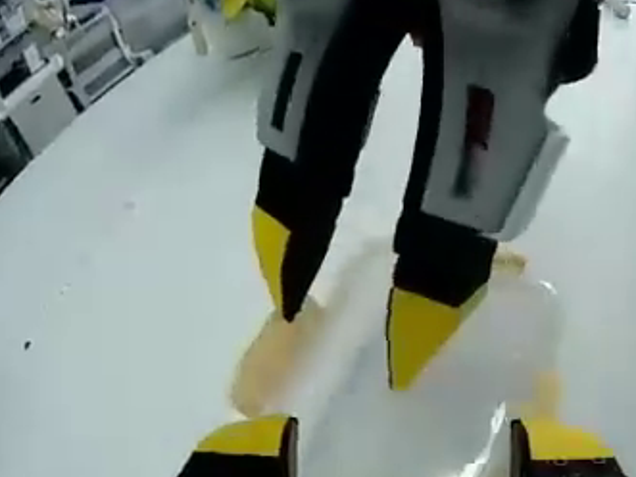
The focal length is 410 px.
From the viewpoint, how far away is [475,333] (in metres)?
0.23

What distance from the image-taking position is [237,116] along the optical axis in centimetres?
52.7

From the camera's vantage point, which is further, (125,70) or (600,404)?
(125,70)

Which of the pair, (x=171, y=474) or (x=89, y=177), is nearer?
(x=171, y=474)

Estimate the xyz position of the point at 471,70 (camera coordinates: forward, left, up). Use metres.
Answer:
(0.083, -0.034, 0.039)

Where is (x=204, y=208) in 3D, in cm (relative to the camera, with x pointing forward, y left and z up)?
(40.5, 11.7, 2.9)

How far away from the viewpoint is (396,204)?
32.5 centimetres

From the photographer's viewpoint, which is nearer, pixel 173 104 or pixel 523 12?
pixel 523 12

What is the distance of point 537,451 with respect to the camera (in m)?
0.08

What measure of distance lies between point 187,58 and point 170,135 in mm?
384

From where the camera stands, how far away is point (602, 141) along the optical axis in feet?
0.99

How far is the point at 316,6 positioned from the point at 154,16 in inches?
93.18

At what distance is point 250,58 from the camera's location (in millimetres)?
686

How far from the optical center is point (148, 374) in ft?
0.95

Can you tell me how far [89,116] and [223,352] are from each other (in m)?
0.81

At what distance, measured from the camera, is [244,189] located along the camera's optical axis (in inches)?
15.88

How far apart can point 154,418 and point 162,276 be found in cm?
13.6

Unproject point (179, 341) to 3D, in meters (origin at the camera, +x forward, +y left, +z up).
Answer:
(0.300, 0.111, -0.079)

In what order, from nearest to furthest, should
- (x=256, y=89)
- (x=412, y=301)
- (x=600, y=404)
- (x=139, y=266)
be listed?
(x=412, y=301) < (x=600, y=404) < (x=139, y=266) < (x=256, y=89)

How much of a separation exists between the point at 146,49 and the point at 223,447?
220.2 cm

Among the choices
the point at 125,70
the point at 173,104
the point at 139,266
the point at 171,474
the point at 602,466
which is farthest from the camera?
the point at 125,70

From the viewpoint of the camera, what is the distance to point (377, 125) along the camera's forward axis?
0.41 m

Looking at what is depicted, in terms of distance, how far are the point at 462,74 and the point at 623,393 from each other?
0.21 m
